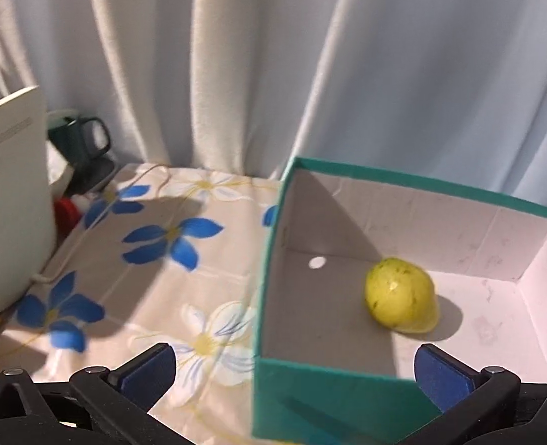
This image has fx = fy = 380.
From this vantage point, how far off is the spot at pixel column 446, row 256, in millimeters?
The depth is 364 mm.

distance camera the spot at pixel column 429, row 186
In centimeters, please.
I'd say 32.0 cm.

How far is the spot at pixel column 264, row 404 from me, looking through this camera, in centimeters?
Its depth is about 19.5 cm.

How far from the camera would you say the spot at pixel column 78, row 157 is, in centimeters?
That's 45.6 cm.

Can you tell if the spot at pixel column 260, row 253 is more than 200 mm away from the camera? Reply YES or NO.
YES

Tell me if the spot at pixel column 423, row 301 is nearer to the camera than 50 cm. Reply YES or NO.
YES

